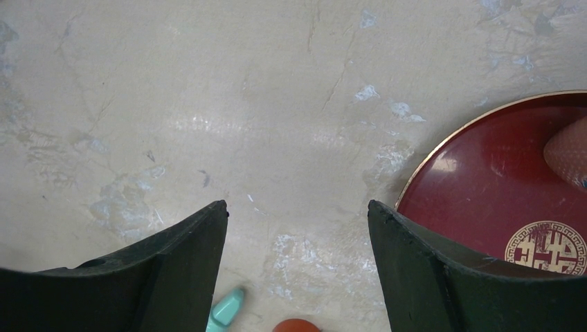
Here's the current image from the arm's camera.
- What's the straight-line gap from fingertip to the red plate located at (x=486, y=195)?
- About 8.9in.
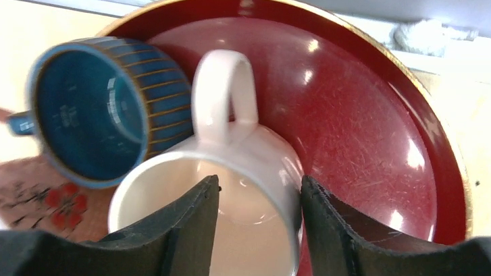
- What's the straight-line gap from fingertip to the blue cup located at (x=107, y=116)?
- About 4.7in.
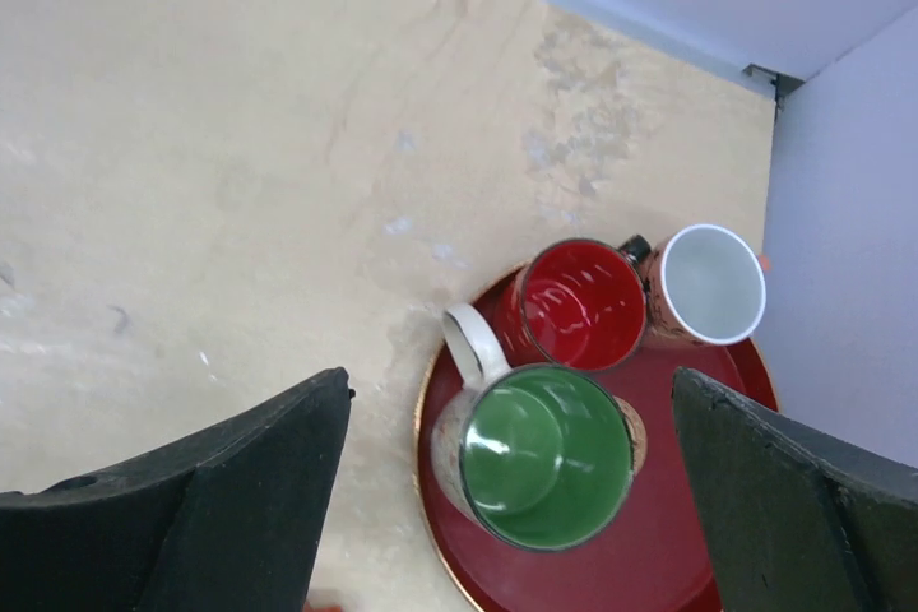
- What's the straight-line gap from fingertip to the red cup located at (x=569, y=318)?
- About 11.3in.
